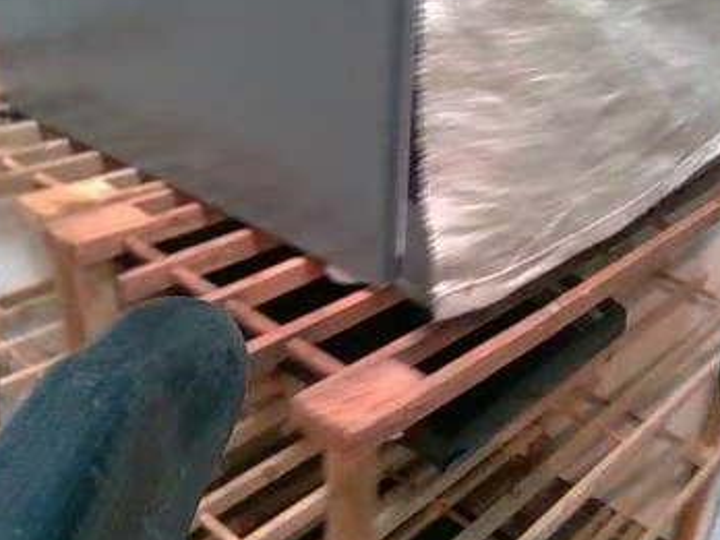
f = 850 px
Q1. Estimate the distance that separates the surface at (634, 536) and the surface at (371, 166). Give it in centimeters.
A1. I'd say 60.2 centimeters.

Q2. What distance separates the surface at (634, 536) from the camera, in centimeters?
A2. It's about 82.7 centimeters away.

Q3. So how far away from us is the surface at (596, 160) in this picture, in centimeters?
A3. Roughly 42.2 centimeters from the viewpoint.

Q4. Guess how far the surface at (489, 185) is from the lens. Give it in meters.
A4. 0.368 meters from the camera.

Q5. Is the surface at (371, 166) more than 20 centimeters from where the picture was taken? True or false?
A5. true

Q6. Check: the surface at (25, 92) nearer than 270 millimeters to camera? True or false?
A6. false

